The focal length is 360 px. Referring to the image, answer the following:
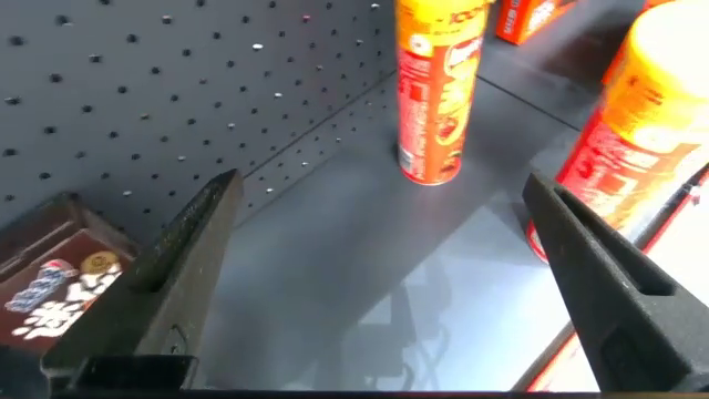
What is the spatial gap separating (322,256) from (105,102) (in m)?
0.21

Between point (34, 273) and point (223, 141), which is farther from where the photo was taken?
point (223, 141)

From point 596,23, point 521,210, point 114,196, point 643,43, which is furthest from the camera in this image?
point 596,23

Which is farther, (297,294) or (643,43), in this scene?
(297,294)

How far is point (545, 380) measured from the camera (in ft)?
0.91

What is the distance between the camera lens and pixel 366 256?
1.137 feet

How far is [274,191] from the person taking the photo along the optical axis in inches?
14.61

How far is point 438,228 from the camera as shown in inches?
14.09

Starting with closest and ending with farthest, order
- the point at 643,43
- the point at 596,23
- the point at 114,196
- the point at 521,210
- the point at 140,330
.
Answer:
the point at 140,330, the point at 643,43, the point at 114,196, the point at 521,210, the point at 596,23

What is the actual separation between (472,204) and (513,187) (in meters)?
0.05

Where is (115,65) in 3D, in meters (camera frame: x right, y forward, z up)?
(-0.140, 0.213, 0.082)

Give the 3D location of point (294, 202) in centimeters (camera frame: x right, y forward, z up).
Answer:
(-6.2, 38.7, 0.2)

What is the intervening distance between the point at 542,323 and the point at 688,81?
0.21 m

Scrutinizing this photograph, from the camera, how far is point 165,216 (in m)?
0.30

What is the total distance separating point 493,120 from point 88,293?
42.4 centimetres

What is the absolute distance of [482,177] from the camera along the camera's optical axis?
0.39 meters

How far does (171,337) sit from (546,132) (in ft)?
1.45

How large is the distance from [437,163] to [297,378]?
0.23 m

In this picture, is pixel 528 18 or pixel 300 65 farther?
pixel 528 18

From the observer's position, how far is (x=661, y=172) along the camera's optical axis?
0.19 m

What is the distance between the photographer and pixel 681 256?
1.084 feet

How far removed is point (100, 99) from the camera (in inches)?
8.53

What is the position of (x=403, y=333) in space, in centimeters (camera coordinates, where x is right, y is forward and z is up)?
(4.3, 30.5, -10.8)
